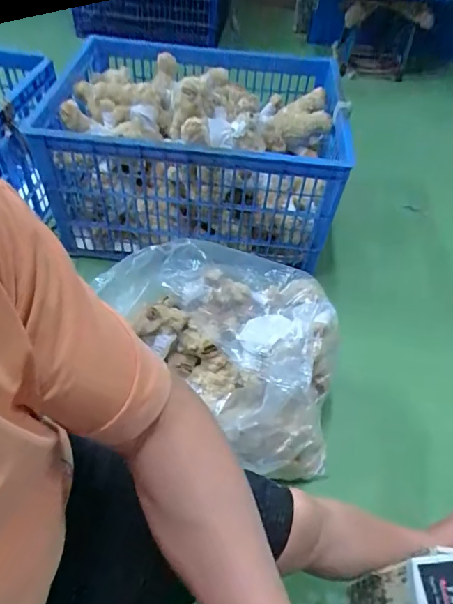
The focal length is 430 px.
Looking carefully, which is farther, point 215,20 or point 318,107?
point 215,20

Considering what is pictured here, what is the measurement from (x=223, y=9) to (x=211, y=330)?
5.954 ft

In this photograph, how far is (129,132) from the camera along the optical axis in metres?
1.16

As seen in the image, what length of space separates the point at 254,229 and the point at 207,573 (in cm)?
103.5

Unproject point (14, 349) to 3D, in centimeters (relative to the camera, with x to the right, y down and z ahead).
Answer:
(-12.3, 2.7, 25.2)

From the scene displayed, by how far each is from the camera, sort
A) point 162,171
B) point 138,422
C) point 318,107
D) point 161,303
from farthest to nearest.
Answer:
point 318,107
point 162,171
point 161,303
point 138,422

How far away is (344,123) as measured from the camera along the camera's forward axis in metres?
1.24

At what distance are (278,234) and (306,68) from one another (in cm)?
54.2

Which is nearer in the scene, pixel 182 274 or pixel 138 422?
pixel 138 422

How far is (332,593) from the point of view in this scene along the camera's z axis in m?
0.82

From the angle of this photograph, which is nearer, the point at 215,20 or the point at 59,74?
the point at 59,74

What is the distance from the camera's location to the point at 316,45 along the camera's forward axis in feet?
6.84

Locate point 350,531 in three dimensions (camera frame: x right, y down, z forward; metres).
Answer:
(0.200, 0.368, 0.695)

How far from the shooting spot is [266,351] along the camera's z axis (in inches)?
33.17

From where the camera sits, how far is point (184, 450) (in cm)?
35.1

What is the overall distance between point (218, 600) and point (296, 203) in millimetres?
980

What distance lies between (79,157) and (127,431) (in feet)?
3.11

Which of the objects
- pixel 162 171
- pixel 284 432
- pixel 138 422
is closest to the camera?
pixel 138 422

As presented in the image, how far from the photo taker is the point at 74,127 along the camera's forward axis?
1.15 m

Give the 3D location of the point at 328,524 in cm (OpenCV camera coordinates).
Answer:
(16.1, 35.0, 68.1)

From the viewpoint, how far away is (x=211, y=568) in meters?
0.31

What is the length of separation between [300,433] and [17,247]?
72.9 centimetres

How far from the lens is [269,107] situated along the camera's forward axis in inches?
56.41
